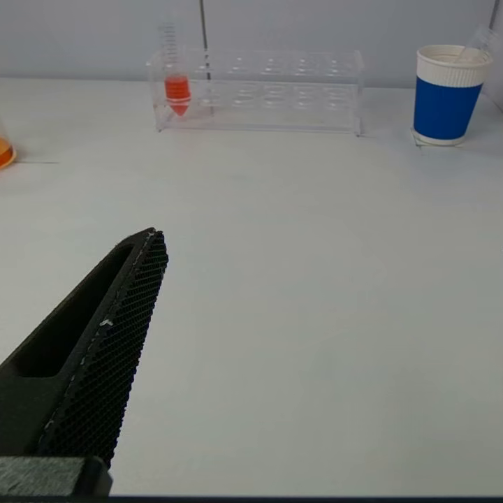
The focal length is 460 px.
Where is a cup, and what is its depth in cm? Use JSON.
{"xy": [448, 77], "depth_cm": 45.3}
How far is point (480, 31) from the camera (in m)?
0.621
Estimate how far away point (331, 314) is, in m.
0.301
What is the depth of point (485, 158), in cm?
48.7
